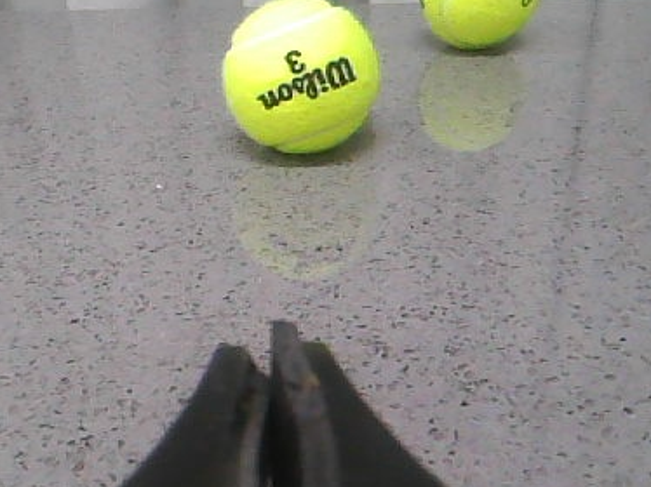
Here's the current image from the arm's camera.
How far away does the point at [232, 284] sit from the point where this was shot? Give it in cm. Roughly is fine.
29 centimetres
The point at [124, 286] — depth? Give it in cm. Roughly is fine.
29 centimetres
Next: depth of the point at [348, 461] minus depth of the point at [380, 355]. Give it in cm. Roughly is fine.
-17 centimetres
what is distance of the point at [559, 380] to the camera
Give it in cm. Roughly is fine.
25 centimetres
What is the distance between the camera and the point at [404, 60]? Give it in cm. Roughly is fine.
52 centimetres
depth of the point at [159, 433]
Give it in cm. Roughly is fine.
23 centimetres
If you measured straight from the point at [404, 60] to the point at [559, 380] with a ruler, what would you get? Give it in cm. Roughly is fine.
31 centimetres
